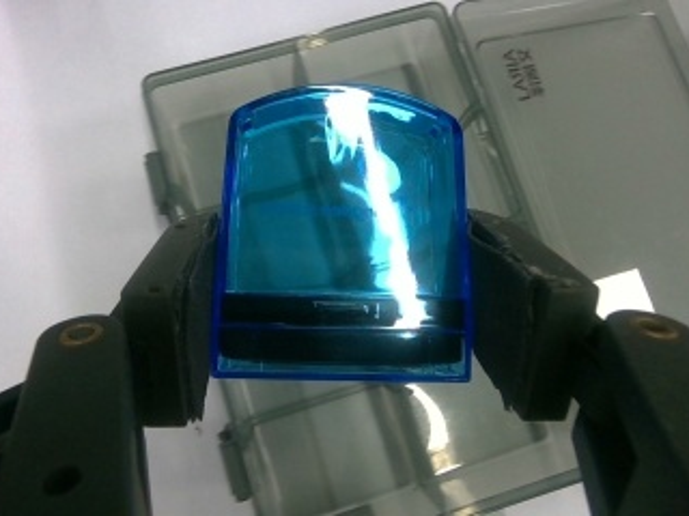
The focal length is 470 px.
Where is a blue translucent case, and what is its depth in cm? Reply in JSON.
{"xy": [343, 306], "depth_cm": 8.7}
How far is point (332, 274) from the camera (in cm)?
8.8
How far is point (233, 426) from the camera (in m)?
0.20
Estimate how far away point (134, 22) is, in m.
0.24
